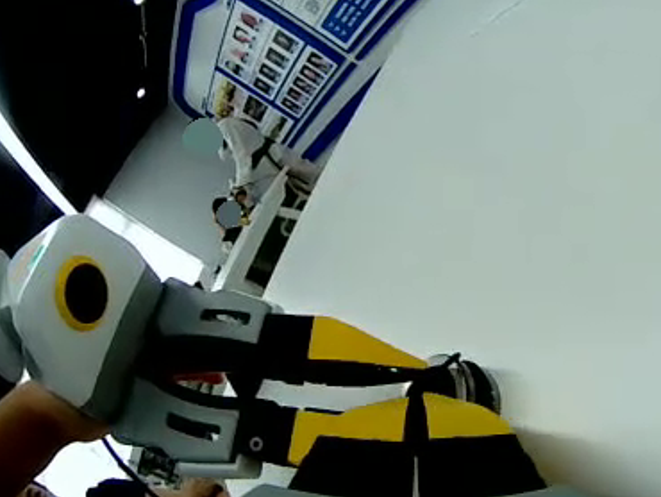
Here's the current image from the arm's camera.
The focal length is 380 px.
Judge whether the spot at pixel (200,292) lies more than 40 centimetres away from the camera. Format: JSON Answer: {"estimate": false}
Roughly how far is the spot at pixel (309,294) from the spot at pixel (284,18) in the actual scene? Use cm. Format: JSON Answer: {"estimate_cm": 276.2}
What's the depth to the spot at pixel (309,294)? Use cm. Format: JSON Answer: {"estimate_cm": 42.0}
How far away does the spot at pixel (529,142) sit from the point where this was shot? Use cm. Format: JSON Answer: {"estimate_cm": 18.4}
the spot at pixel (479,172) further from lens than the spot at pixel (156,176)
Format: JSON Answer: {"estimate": false}
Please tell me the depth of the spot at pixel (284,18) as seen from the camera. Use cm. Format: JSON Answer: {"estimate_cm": 250.5}
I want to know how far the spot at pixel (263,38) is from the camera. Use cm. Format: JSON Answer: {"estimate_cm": 276.6}
